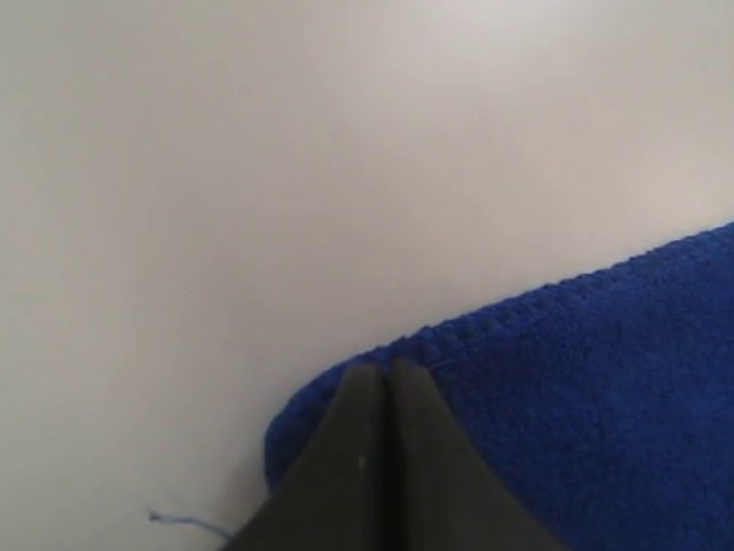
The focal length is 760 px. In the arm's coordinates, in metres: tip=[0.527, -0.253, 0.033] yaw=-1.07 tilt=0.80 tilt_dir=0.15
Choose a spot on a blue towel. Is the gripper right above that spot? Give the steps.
Blue towel: at (667, 402)
Spot straight below the gripper: (350, 435)
Gap right in the image ~ 0.053 m
Gap up in the image ~ 0.006 m
Image right, in the arm's axes = (cos(yaw), sin(yaw)) = (cos(-1.07), sin(-1.07)) = (0.480, -0.877)
Image up, in the arm's axes = (-sin(yaw), cos(yaw)) = (0.877, 0.480)
Move = gap right * image right + gap up * image up = 0.053 * (0.480, -0.877) + 0.006 * (0.877, 0.480) = (0.031, -0.044) m
New position = tip + move = (0.527, -0.253) + (0.031, -0.044) = (0.558, -0.297) m
Length of the move = sqrt(0.031**2 + (-0.044)**2) = 0.054 m
Lined up (within 0.02 m)? 0.054 >= 0.02, so no
